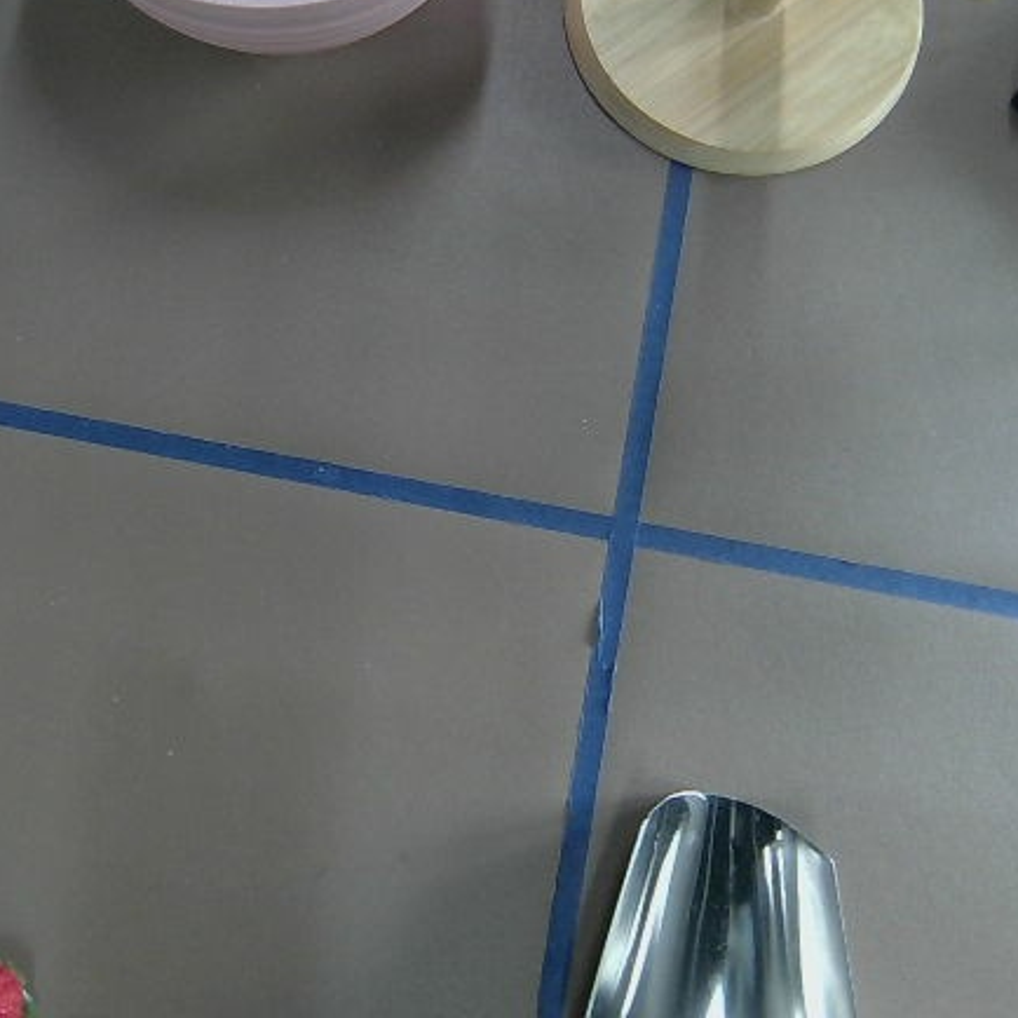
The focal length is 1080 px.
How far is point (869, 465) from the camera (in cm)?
43.2
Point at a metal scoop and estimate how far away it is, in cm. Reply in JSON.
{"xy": [725, 930], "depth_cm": 38.8}
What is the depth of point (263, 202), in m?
0.455
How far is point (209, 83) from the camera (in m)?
0.465
